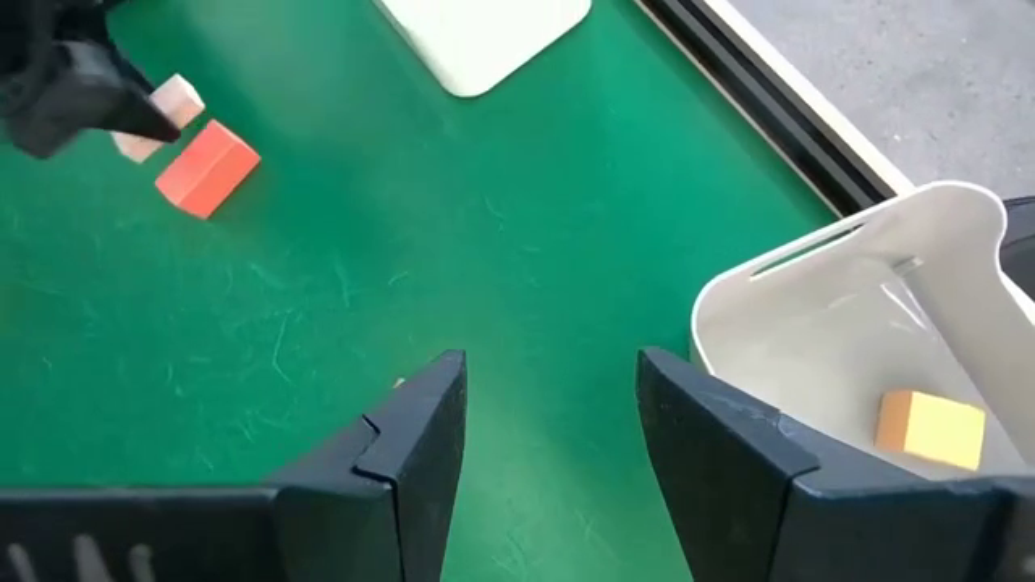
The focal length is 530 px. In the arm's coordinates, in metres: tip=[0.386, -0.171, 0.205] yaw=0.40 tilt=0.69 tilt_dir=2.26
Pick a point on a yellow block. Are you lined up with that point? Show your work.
Yellow block: at (930, 427)
Spot straight below the gripper: (613, 425)
Offset right in the picture ≈ 0.146 m
Offset up in the picture ≈ -0.003 m
Picture right, in the arm's axes = (cos(yaw), sin(yaw)) = (cos(0.40), sin(0.40)) = (0.921, 0.389)
Picture up, in the arm's axes = (-sin(yaw), cos(yaw)) = (-0.389, 0.921)
Move = offset right * picture right + offset up * picture up = 0.146 * (0.921, 0.389) + (-0.003) * (-0.389, 0.921) = (0.136, 0.054) m
New position = tip + move = (0.386, -0.171) + (0.136, 0.054) = (0.522, -0.117) m
Distance to move = sqrt(0.136^2 + 0.054^2) = 0.146 m
Lined up (within 0.02 m)? 0.146 >= 0.02, so no
